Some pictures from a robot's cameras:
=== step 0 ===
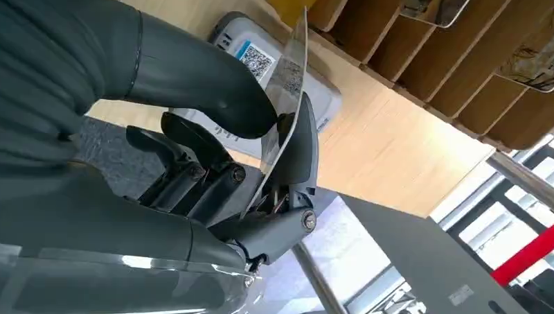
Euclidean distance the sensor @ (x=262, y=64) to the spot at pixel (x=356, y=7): 0.07 meters
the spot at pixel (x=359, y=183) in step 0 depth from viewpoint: 0.40 meters
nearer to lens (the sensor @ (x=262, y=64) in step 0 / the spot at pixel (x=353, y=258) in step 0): The sensor @ (x=262, y=64) in step 0
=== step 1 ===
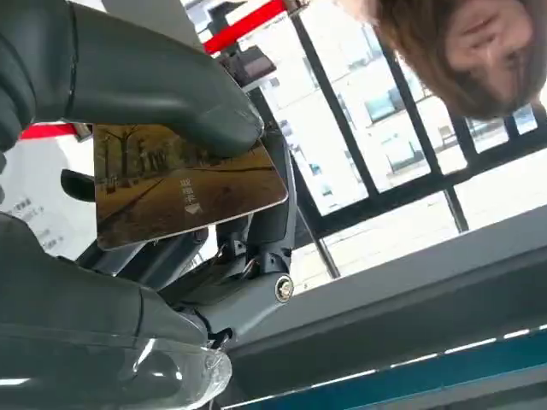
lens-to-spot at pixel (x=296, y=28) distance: 3.27 meters
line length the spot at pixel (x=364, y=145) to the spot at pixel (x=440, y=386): 2.18 meters
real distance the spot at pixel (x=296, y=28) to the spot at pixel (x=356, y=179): 1.45 meters
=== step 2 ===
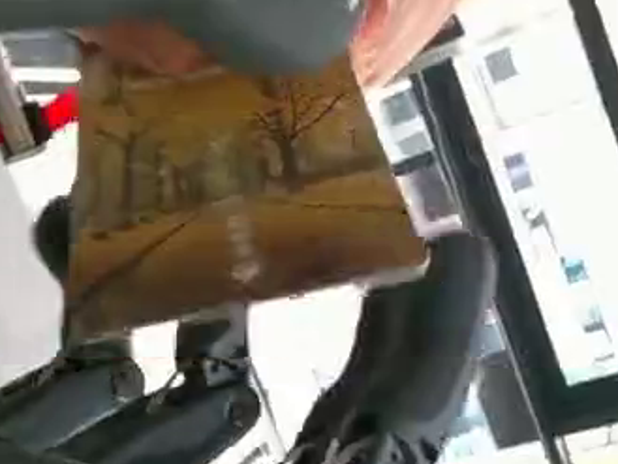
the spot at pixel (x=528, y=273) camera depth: 3.28 meters
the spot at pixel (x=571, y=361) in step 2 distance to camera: 3.22 meters
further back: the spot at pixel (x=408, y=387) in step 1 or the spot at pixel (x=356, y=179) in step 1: The spot at pixel (x=356, y=179) in step 1
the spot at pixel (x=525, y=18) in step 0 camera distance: 0.17 meters
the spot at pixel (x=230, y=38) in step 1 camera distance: 1.13 meters
